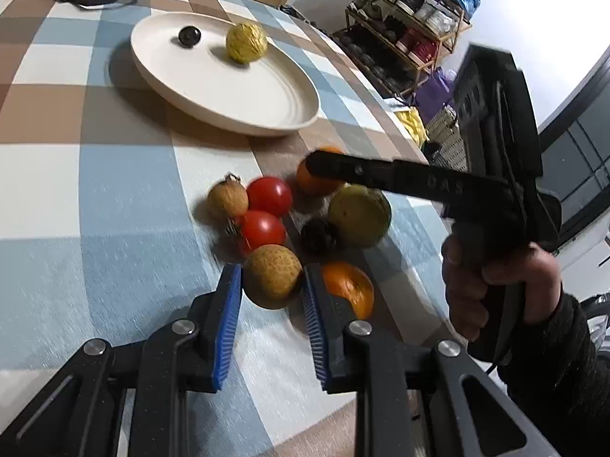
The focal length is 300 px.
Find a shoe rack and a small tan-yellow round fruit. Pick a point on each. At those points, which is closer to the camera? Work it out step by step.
Shoe rack: pixel (415, 13), depth ≈ 128.6 cm
Small tan-yellow round fruit: pixel (271, 276), depth ≈ 11.3 cm
Depths: 11.3 < 128.6
Closer: small tan-yellow round fruit
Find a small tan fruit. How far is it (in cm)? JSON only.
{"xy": [227, 201], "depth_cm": 16.5}
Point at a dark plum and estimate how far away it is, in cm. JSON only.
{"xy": [318, 235], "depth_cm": 19.0}
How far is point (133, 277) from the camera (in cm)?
13.3
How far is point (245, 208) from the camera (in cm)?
17.1
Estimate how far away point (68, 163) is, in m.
0.146
